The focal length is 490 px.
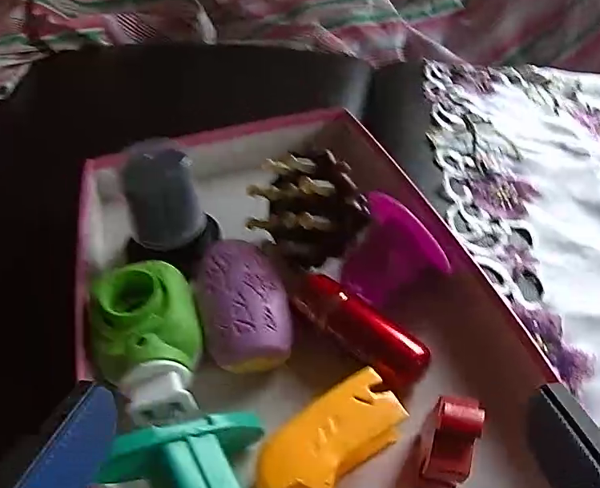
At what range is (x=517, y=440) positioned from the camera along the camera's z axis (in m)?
0.19

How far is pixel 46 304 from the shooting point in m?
0.27

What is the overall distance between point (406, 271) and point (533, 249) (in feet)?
0.37

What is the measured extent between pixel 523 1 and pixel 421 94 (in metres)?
0.35

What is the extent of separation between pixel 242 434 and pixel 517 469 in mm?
119

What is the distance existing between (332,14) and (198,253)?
50.3cm

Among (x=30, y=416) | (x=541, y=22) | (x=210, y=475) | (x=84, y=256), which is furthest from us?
(x=541, y=22)

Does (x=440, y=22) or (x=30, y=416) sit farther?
(x=440, y=22)

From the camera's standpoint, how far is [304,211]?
0.826 ft

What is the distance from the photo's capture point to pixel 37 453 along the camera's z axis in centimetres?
7.5

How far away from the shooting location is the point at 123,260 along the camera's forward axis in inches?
11.07

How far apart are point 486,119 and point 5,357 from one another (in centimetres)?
41.4

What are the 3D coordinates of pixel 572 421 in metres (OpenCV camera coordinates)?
(0.057, 0.037, 0.087)

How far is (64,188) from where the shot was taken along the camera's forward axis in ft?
1.14

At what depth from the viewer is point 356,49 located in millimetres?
623

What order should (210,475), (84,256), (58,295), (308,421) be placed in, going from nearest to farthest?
(210,475), (308,421), (84,256), (58,295)

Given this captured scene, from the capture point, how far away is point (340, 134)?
347 millimetres

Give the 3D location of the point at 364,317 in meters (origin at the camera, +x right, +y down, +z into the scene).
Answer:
(0.029, 0.033, 0.220)

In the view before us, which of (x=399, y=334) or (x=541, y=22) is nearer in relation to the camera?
(x=399, y=334)

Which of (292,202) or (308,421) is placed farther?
(292,202)

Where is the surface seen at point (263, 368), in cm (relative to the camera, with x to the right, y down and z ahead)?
(-1.7, 5.7, 22.0)

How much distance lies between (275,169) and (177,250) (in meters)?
0.07

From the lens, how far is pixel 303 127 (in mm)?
345
